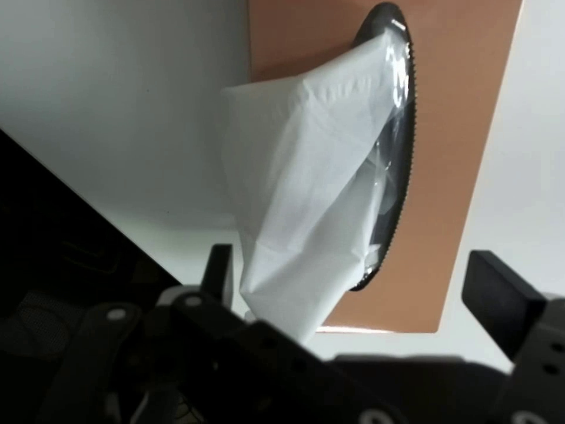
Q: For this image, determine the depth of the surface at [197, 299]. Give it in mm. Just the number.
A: 115
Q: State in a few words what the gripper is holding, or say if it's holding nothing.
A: nothing, jaws are open
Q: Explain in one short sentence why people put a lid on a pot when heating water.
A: A lid traps heat so the water boils faster.
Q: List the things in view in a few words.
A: brown box, white tissue, black gripper, white surface
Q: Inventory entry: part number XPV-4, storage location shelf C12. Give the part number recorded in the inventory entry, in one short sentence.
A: The part number is XPV-4.
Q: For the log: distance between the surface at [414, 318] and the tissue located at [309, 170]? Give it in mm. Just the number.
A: 146
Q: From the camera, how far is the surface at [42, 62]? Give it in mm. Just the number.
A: 309
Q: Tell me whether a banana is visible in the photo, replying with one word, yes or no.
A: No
